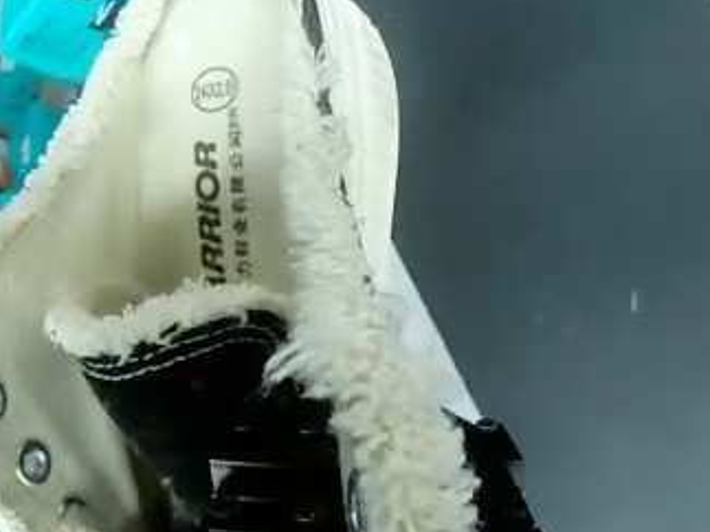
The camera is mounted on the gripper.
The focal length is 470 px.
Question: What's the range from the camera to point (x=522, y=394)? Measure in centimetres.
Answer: 33.6 centimetres

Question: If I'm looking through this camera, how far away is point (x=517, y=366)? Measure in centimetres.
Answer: 33.7 centimetres

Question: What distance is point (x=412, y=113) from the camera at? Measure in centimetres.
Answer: 36.4 centimetres

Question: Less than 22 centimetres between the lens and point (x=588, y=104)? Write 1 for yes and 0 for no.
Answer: 0

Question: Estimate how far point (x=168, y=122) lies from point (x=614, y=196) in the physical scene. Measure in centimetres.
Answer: 31.5 centimetres

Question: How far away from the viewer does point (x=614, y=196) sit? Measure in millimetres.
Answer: 307 millimetres

